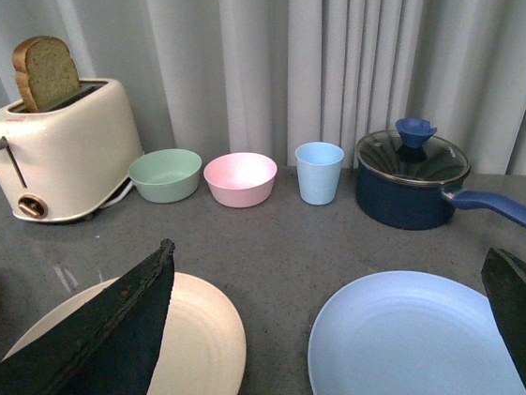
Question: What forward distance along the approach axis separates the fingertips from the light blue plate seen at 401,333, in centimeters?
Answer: The light blue plate seen at 401,333: 17.6 cm.

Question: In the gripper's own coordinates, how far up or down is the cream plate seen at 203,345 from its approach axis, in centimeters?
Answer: It's 25.7 cm down in the gripper's frame.

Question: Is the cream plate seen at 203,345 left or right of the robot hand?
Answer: Left, I think.

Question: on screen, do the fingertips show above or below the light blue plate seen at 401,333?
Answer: The fingertips appear above the light blue plate seen at 401,333 in the picture.

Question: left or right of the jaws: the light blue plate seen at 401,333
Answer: Easy: right.

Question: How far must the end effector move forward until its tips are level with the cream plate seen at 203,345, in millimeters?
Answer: 154 mm ahead.

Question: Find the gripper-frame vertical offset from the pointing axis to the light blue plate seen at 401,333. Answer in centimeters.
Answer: Move the gripper 26.7 cm down.

